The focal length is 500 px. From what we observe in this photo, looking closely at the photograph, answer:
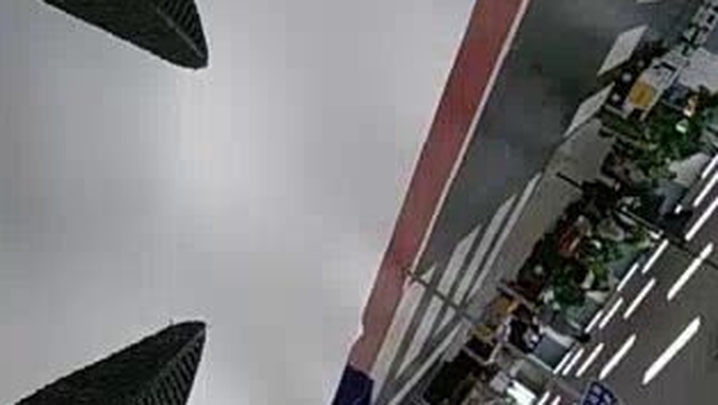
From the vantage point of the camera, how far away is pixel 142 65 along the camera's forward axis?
23.4 cm

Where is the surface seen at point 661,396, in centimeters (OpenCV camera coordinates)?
(362.0, 233.0, 559.9)

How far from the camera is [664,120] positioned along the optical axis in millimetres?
8211

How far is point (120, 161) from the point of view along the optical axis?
0.830ft

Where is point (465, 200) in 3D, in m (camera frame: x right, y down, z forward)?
(0.940, -0.021, 4.290)

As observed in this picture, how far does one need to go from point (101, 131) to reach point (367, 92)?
0.21 meters

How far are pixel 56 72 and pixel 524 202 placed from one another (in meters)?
6.77

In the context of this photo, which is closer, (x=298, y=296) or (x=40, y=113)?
(x=40, y=113)

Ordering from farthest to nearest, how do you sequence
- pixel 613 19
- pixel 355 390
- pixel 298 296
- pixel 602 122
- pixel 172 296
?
pixel 602 122
pixel 613 19
pixel 355 390
pixel 298 296
pixel 172 296

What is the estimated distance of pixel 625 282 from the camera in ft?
32.60

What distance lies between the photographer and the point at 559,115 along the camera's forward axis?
5447 mm

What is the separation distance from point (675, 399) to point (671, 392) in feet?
0.91

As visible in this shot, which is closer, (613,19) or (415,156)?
(415,156)

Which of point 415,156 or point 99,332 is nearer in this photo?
point 99,332

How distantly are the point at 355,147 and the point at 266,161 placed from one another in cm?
10.8

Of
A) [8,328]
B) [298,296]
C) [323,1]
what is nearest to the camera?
[8,328]

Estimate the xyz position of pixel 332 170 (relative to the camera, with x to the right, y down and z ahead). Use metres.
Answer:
(-0.021, -0.027, 0.422)

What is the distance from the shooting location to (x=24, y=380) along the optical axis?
0.29 meters

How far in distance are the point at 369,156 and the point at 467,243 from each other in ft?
15.95

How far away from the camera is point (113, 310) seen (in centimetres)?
30.9

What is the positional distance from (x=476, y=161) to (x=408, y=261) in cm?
98.2

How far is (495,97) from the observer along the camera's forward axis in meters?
3.51

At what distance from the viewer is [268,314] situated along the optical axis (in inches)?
18.71
